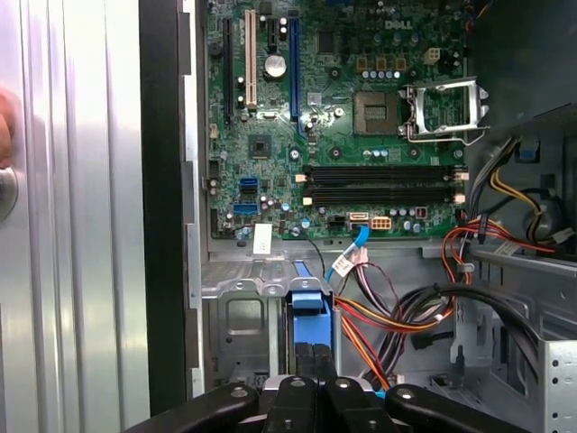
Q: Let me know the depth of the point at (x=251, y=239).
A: 34.3 cm
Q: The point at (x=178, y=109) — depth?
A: 17.8 cm
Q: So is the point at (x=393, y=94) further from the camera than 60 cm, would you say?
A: No
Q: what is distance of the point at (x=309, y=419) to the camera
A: 8.8 cm
